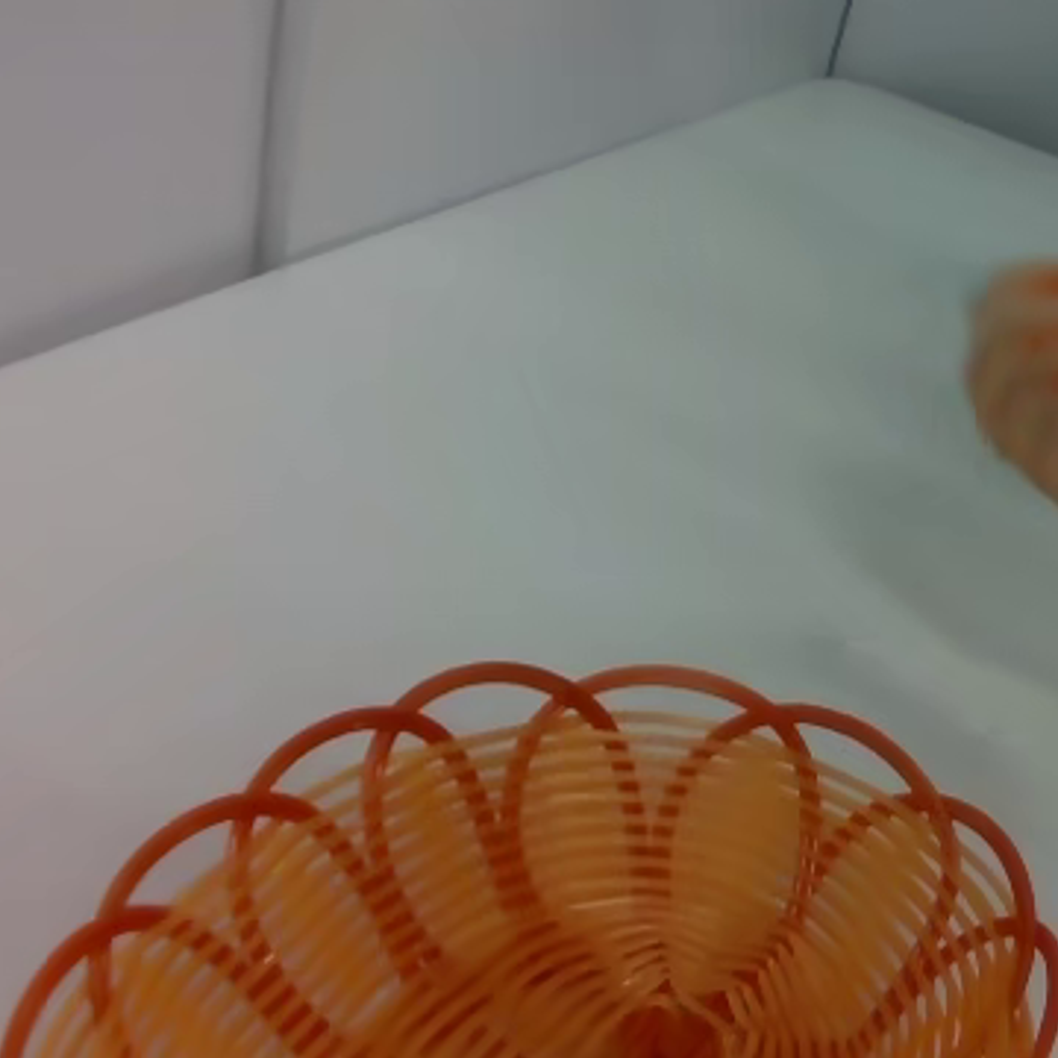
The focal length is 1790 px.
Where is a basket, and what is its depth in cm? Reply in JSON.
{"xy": [606, 947], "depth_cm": 31.0}
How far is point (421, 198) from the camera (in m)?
0.585
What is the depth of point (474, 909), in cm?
30.4
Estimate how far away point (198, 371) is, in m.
0.468
